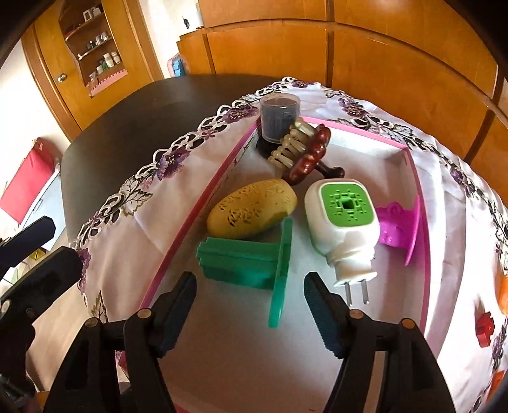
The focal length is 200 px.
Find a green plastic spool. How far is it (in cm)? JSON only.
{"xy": [233, 261], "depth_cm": 11.8}
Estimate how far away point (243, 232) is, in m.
0.140
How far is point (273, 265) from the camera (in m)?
0.111
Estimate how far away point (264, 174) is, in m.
0.197
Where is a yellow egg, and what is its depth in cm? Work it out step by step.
Location: (258, 205)
Opposite edges: (209, 232), (291, 188)
Size in pixels = sqrt((291 - 209)^2 + (232 - 188)^2) = 93 px
Physical size: about 7.3 cm
Distance from the camera = focal length * physical size / size in pixels = 200 * 7.3 / 93 = 15.7 cm
